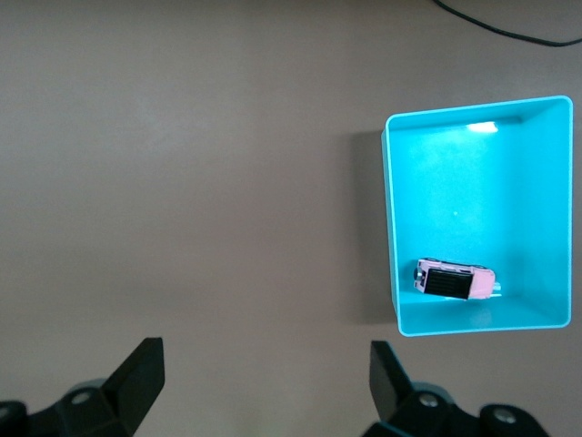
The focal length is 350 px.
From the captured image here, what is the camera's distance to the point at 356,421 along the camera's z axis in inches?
25.66

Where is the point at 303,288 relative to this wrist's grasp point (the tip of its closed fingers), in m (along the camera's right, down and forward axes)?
(0.029, 0.061, 0.461)

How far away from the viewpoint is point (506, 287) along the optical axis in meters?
0.591

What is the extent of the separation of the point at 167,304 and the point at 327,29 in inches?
21.74

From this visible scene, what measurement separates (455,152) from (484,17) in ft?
0.680

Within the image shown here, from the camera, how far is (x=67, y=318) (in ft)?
2.212

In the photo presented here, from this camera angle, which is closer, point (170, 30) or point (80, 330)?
point (170, 30)

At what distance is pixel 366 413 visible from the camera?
2.126 feet

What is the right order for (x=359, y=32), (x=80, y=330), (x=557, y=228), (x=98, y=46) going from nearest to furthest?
(x=557, y=228) → (x=359, y=32) → (x=98, y=46) → (x=80, y=330)

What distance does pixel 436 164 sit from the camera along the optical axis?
0.573 metres

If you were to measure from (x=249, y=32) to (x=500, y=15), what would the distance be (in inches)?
15.40

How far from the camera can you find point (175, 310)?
65.3cm

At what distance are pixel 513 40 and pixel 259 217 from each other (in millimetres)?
488

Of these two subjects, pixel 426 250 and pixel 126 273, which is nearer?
pixel 426 250

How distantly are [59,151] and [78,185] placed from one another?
0.068 metres

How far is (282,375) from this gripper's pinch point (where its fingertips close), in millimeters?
540

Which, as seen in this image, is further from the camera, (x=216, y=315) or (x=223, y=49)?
(x=216, y=315)

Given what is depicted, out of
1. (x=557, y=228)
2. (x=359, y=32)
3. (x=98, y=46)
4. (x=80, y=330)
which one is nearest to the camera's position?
(x=557, y=228)

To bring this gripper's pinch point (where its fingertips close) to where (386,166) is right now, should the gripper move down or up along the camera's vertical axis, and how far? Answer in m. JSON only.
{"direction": "up", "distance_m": 0.139}

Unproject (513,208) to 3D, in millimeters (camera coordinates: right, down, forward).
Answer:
(360, -18, 571)

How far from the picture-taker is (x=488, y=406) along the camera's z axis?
9.9cm

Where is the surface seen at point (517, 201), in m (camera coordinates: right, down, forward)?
(0.366, -0.030, 0.569)

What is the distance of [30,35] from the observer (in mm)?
603

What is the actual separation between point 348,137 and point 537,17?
0.333 meters

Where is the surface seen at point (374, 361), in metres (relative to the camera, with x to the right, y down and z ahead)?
(0.032, 0.055, 0.137)

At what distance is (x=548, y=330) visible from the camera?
59.5 cm

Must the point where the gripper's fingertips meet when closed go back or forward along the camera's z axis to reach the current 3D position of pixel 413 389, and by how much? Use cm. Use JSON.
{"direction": "back", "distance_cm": 4.9}
